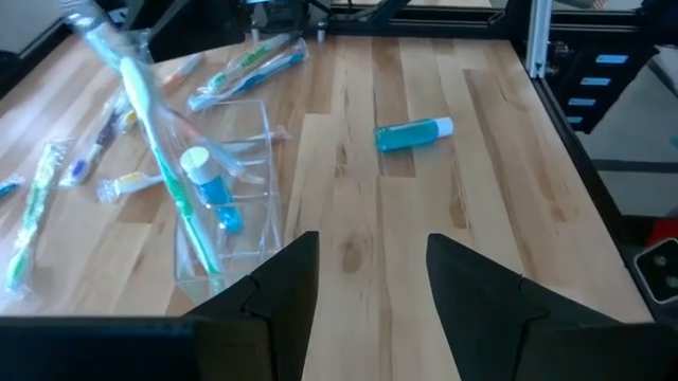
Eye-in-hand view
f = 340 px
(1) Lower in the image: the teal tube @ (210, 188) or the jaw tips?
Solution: The jaw tips
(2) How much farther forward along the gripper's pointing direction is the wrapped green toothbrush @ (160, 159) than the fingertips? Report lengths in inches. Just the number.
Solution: 4.5
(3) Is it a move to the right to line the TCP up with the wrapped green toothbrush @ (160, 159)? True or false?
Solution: False
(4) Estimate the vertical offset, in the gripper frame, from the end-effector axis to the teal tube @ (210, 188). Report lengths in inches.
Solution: down by 1.3
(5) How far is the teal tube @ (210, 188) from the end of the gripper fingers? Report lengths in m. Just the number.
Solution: 0.198
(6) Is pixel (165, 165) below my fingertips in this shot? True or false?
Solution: False
